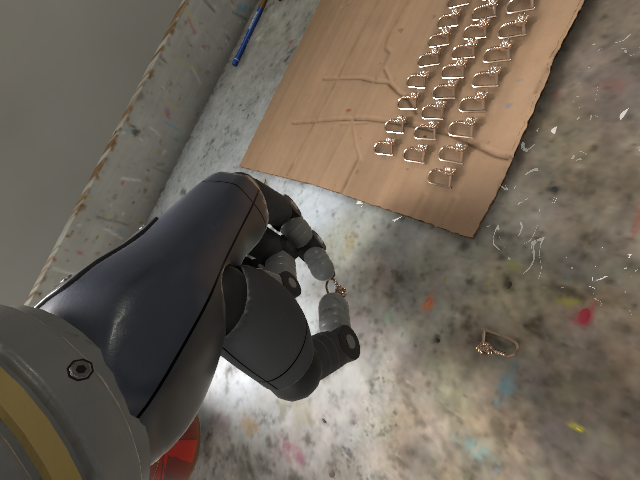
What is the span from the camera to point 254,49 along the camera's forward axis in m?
0.391

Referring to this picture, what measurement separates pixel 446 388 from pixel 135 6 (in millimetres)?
654

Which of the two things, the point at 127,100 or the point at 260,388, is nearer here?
the point at 260,388

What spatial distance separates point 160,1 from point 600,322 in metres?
0.682

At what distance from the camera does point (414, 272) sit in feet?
0.595

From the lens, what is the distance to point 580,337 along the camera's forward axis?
0.131 meters

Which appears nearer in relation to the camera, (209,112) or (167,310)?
(167,310)

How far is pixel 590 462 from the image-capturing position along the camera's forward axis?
118mm

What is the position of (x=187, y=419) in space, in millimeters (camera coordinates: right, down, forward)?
(-32, 43, 78)

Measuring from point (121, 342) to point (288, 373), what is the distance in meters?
0.059

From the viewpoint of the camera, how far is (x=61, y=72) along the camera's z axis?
0.466 m

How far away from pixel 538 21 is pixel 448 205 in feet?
0.382

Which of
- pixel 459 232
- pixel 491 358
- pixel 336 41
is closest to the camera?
pixel 491 358

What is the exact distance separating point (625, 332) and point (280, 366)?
0.131m

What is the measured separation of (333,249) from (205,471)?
176 millimetres

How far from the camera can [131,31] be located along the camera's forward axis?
1.669 feet

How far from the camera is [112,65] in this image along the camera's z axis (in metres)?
0.504

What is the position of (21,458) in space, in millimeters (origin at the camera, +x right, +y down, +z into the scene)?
(-43, 32, 47)

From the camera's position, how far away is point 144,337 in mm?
69

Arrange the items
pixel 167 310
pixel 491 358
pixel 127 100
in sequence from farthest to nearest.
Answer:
pixel 127 100 → pixel 491 358 → pixel 167 310

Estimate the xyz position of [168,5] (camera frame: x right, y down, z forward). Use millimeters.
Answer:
(-248, -384, 533)

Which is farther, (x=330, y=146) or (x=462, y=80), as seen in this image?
(x=330, y=146)

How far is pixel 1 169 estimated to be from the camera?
451mm
